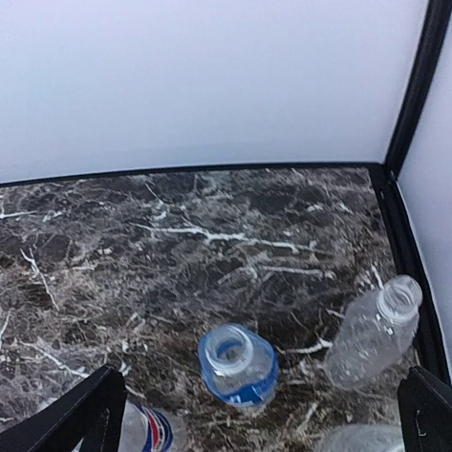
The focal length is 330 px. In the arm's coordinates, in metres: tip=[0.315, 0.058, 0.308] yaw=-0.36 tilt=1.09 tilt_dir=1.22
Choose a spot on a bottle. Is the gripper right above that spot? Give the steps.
Bottle: pixel (378, 328)
Where the gripper would land: (268, 421)
Error right in the picture ≈ 0.088 m
Error up in the picture ≈ 0.062 m
Picture right, in the arm's axes = (cos(yaw), sin(yaw)) = (cos(-0.36), sin(-0.36)) = (0.936, -0.352)
Picture up, in the arm's axes = (-sin(yaw), cos(yaw)) = (0.352, 0.936)
Move = error right × picture right + error up × picture up = 0.088 × (0.936, -0.352) + 0.062 × (0.352, 0.936) = (0.104, 0.027) m
Target = tip + move = (0.315, 0.058) + (0.104, 0.027) = (0.419, 0.085) m
Distance to move = √(0.104² + 0.027²) = 0.107 m
Lined up (within 0.02 m)? 0.107 ≥ 0.02, so no
